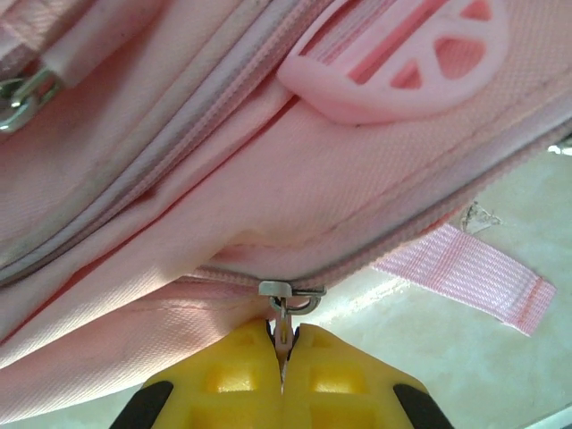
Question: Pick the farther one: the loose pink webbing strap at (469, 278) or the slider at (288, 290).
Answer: I think the loose pink webbing strap.

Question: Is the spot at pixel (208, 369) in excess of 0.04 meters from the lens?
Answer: Yes

